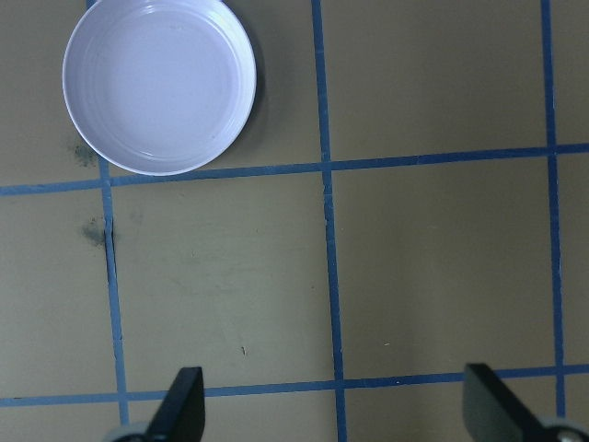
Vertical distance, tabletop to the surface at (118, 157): 22 mm
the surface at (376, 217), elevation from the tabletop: 0 mm
